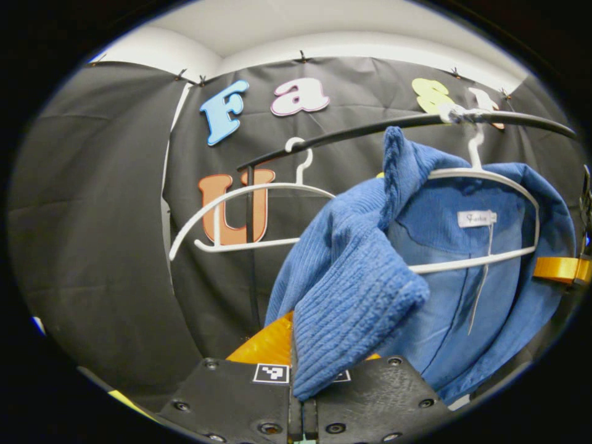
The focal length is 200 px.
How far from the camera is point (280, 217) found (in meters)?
0.577

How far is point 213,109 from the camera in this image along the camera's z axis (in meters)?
0.632

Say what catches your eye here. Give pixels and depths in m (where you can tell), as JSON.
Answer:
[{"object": "black rail", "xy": [353, 131], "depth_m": 0.208}, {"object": "blue corduroy jacket", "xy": [353, 290]}, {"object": "white hanger", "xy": [476, 172]}]

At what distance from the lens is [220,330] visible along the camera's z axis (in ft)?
2.117

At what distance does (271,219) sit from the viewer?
584 mm

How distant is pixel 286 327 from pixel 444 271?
0.465 feet

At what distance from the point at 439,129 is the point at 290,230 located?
2.021 feet

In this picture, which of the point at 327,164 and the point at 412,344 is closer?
the point at 412,344

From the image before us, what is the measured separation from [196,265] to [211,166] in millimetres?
410

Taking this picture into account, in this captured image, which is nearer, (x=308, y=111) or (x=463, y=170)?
(x=463, y=170)

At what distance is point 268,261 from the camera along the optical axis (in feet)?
1.932

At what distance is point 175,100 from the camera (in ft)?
1.976

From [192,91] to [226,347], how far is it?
135.4 centimetres

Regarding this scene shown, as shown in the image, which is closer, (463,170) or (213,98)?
(463,170)

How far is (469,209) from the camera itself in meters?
0.126

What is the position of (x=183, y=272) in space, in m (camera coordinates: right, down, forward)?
(-0.438, 0.221, 0.653)

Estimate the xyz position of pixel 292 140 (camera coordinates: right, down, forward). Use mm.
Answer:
(-6, -133, 261)

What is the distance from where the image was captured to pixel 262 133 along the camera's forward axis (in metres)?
0.602
